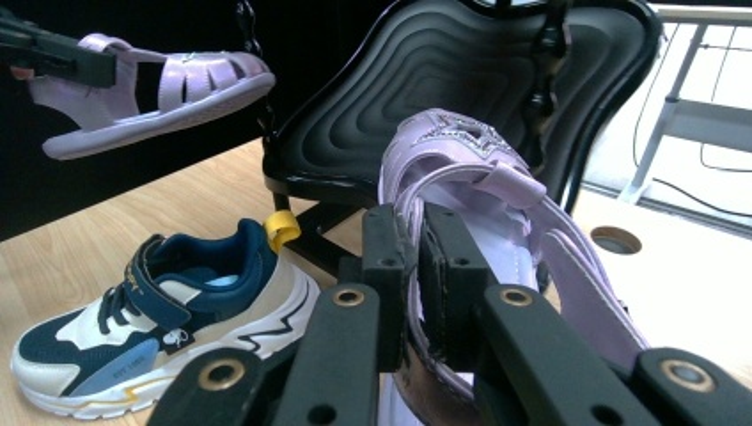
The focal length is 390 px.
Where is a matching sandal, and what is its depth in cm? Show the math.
Pixel: (211, 84)
Opposite edges: (50, 106), (243, 52)
Span in the image = sqrt((243 - 50)^2 + (106 - 52)^2) = 200 px
Real span ≈ 13.7 cm
Distance from the camera = focal length * real span / span in the image = 390 * 13.7 / 200 = 26.7 cm
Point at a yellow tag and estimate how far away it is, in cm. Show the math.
Pixel: (281, 224)
Opposite edges: (268, 238), (295, 216)
Span in the image = sqrt((295 - 268)^2 + (238 - 216)^2) = 35 px
Real span ≈ 2.7 cm
Distance from the camera = focal length * real span / span in the image = 390 * 2.7 / 35 = 30.1 cm
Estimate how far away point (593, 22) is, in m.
0.334
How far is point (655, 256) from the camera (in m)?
0.393
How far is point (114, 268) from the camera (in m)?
0.408
